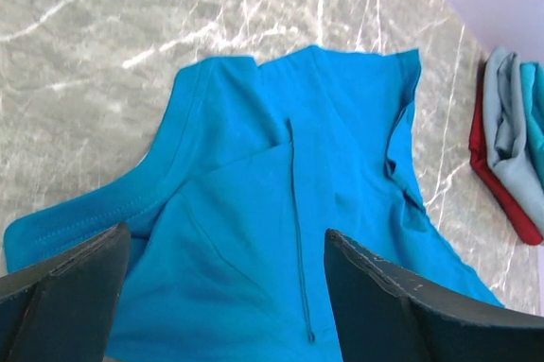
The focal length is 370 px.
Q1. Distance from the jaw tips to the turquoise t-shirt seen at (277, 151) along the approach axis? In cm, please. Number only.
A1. 11.8

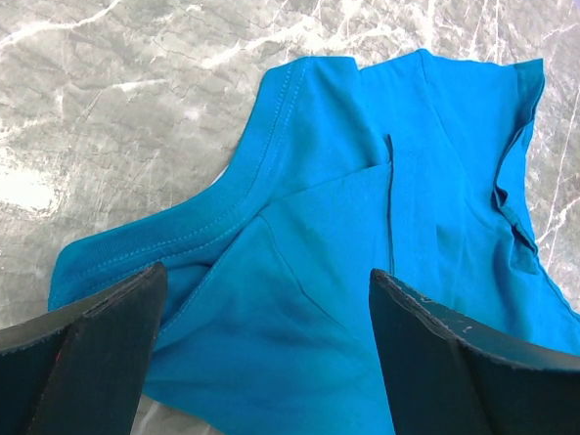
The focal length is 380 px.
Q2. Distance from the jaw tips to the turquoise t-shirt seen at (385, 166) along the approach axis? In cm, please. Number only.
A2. 11.1

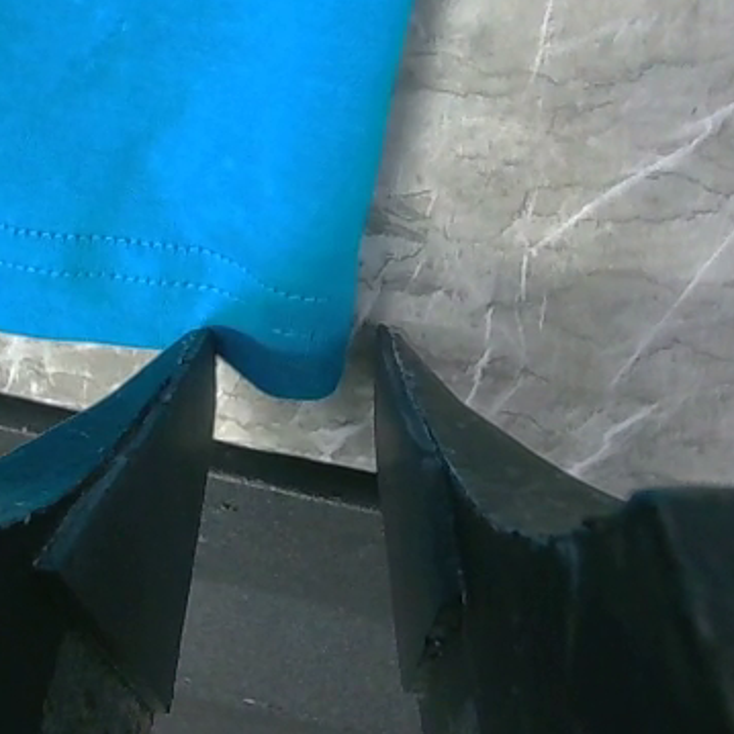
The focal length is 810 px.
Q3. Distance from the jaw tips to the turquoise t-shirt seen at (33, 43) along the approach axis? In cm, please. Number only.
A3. 3.3

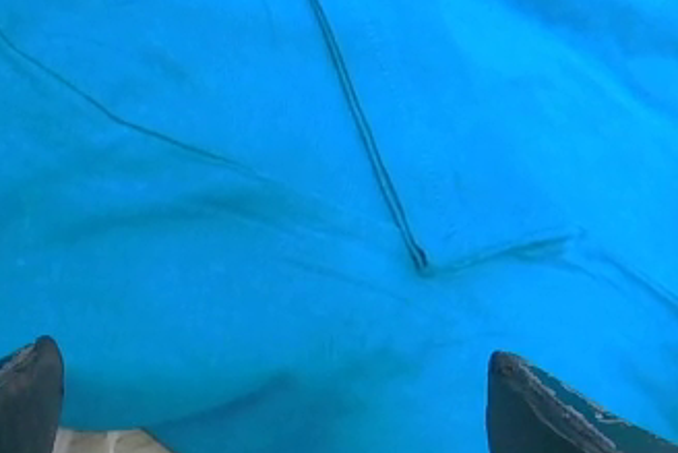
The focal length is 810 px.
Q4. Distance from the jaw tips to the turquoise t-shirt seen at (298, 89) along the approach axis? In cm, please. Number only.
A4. 11.7

